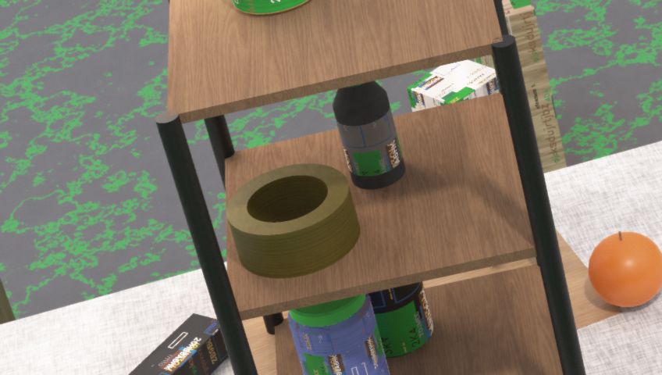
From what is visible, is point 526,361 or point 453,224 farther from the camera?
point 526,361

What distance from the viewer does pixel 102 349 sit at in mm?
2431

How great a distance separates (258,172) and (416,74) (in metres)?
2.395

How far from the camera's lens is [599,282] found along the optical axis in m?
2.255

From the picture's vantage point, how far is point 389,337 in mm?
2261

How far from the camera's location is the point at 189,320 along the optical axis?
236.9cm

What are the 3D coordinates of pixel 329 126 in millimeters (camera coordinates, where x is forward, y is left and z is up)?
(4510, 4, 121)

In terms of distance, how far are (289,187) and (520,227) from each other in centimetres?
22.4

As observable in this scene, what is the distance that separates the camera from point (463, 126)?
7.272ft

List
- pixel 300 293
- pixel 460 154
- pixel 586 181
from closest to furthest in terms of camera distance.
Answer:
pixel 300 293
pixel 460 154
pixel 586 181

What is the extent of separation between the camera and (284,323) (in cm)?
237.6

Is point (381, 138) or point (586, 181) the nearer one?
point (381, 138)

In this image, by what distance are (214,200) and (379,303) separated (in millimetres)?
2152

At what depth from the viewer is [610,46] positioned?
4.523 m

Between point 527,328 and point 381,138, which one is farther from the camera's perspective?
point 527,328

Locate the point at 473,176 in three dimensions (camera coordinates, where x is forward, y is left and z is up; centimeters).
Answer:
(213.5, -13.3, 1.0)

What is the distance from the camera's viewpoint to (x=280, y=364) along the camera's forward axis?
231.6cm

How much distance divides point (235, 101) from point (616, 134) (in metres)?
2.397

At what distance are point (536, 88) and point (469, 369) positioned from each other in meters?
1.801

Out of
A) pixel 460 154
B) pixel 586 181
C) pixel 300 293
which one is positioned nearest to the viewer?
pixel 300 293

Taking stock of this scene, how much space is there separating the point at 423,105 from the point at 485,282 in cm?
19.4

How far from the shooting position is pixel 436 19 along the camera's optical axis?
196.6 cm

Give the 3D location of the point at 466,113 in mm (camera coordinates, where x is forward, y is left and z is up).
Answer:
(2235, -132, 72)
